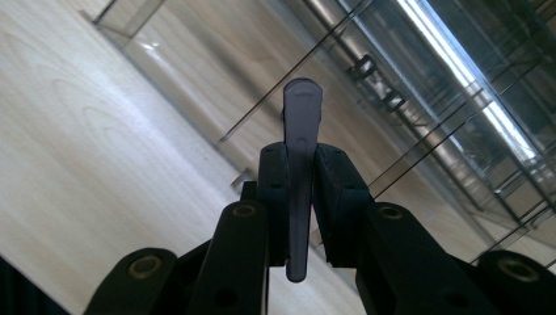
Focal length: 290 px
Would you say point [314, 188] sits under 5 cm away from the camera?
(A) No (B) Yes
A
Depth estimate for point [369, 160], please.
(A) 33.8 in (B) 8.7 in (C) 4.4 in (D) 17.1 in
B
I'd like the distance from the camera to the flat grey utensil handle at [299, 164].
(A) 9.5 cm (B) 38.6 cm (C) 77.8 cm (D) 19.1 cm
A
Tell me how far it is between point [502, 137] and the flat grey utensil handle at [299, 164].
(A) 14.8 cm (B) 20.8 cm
B
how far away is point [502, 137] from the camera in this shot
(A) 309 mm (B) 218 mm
B
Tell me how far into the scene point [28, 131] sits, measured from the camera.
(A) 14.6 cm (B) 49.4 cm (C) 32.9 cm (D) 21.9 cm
D
